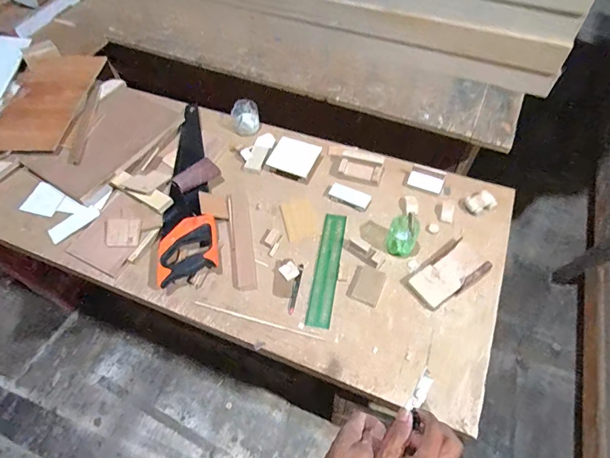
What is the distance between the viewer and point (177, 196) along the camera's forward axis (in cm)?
82.4

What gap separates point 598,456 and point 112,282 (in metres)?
1.329

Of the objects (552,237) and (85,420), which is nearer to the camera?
(85,420)

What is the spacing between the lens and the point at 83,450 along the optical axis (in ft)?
4.066

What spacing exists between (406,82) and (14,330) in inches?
64.51

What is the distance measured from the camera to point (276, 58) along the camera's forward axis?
1.101 meters

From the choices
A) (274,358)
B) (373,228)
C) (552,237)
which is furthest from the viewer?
(552,237)

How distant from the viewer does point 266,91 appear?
41.41 inches

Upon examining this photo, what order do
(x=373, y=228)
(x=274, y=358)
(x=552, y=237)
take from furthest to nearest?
(x=552, y=237)
(x=373, y=228)
(x=274, y=358)

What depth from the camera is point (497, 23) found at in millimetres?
908

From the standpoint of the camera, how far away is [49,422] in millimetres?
1275

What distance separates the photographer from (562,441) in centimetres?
123.5

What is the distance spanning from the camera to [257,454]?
1260 millimetres

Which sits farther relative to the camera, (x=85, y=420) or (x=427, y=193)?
(x=85, y=420)

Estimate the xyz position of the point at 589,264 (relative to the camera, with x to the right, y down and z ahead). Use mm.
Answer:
(1053, 132, 1409)

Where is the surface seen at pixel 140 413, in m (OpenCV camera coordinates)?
(-0.565, 0.635, 1.309)

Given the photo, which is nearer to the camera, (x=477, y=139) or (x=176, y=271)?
(x=176, y=271)

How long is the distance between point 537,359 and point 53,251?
1.530m

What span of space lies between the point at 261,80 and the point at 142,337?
104.2 centimetres

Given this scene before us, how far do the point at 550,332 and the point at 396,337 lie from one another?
103.2cm

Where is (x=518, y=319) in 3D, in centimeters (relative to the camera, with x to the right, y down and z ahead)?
(80.8, 34.2, 143.8)

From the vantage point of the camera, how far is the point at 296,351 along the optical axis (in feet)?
2.201

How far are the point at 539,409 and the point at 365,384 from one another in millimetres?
1012
